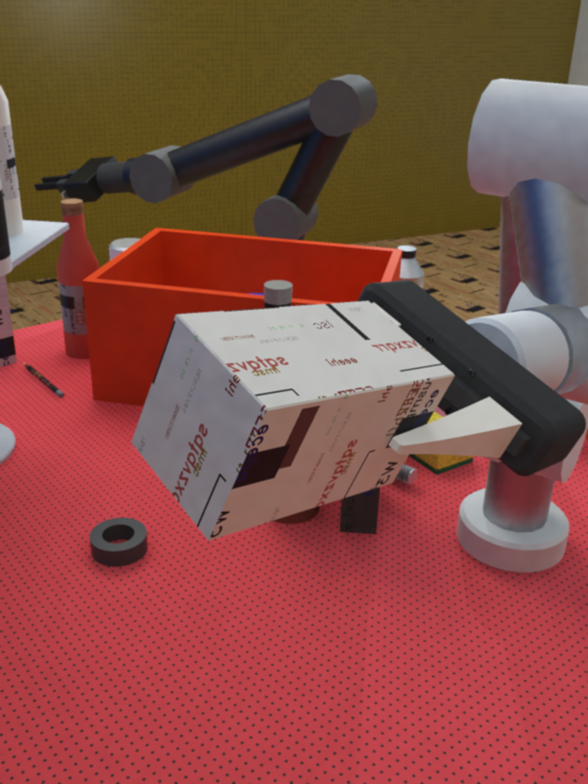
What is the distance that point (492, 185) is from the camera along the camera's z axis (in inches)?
24.26

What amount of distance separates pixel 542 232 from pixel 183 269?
781mm

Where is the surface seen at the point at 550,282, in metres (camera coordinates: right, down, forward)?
(0.183, -0.079, 0.592)

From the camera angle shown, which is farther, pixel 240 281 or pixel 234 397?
pixel 240 281

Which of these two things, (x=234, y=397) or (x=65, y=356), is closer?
(x=234, y=397)

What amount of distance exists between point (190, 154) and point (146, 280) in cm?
36.6

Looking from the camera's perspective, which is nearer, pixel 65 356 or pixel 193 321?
pixel 193 321

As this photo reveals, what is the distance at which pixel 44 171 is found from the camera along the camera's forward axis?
3.55 meters

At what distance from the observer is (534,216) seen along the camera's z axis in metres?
0.59

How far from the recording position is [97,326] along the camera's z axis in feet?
3.53

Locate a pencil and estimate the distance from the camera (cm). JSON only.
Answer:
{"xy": [44, 381], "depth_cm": 115.9}

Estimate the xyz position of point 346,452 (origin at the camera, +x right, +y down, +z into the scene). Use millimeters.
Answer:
(25, 28, 391)

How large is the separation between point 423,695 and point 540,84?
0.48m

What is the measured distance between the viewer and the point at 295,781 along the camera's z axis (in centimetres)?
60.0

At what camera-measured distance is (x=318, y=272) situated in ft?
4.07

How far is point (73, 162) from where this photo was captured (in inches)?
141.12

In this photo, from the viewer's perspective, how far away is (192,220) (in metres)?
3.93

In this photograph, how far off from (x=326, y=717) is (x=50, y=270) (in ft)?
11.09
